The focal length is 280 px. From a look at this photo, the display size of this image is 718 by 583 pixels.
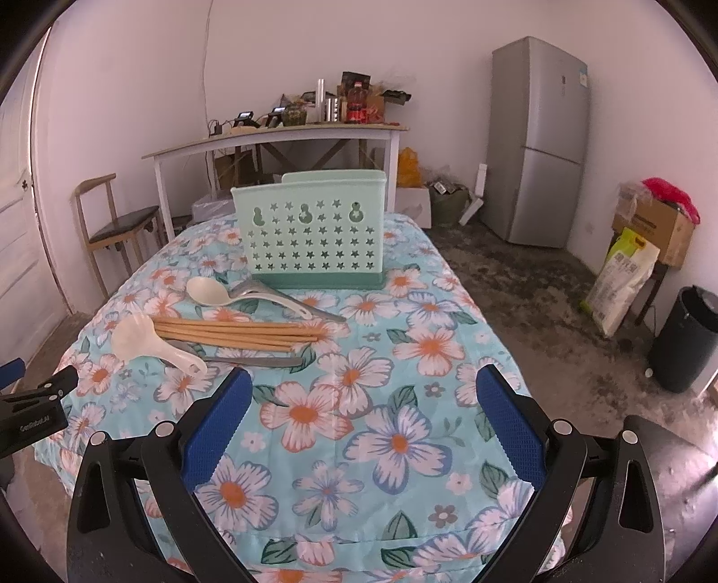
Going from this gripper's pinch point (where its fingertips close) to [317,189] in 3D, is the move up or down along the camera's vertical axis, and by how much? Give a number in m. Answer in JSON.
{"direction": "up", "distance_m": 0.150}

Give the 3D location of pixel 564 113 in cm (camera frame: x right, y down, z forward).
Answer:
(136.3, -125.1, 121.4)

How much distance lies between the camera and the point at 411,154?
1795 mm

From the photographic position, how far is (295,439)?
0.18 m

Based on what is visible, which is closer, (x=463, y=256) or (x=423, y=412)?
(x=423, y=412)

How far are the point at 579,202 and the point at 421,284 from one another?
217.3cm

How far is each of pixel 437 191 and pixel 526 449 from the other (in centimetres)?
202.3

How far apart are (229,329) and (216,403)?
0.21 m

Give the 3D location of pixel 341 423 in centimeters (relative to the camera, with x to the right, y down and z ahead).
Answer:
(-1.9, 9.7, 19.1)

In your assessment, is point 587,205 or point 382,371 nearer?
point 382,371

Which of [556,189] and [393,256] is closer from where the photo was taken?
[393,256]

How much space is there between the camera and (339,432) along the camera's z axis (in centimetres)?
18.4

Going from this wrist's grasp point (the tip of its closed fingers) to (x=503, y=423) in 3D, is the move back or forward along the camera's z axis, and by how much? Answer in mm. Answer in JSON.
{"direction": "back", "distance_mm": 50}

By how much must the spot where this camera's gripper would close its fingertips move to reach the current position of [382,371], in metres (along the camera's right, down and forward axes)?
(0.012, 0.031, 0.107)

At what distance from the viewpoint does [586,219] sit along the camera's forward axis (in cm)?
156.6

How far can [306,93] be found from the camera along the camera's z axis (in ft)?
5.32

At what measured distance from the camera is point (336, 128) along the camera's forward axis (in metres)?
0.85

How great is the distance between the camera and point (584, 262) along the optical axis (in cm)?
165.1

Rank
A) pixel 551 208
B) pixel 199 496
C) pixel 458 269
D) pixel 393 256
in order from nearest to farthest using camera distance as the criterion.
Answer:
pixel 199 496 < pixel 393 256 < pixel 458 269 < pixel 551 208

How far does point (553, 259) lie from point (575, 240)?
35.8 centimetres

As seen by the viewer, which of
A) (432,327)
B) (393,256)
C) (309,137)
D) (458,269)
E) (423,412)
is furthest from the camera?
(458,269)

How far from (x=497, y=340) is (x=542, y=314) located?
1113mm

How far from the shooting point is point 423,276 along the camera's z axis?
1.208 feet

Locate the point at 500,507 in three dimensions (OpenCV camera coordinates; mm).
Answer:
(89, 142, 127)

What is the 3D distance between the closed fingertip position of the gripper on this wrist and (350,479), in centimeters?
8.9

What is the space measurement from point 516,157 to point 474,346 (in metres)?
1.86

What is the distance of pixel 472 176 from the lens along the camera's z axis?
2.04 meters
